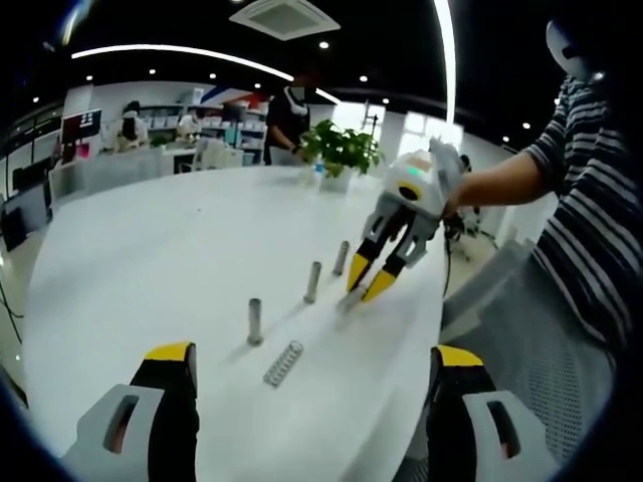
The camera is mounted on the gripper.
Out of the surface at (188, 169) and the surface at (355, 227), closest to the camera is the surface at (355, 227).
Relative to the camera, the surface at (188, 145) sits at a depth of 2.56 metres.
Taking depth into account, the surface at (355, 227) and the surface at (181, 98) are 5.23 metres apart.
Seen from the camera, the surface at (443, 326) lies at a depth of 0.30 metres.
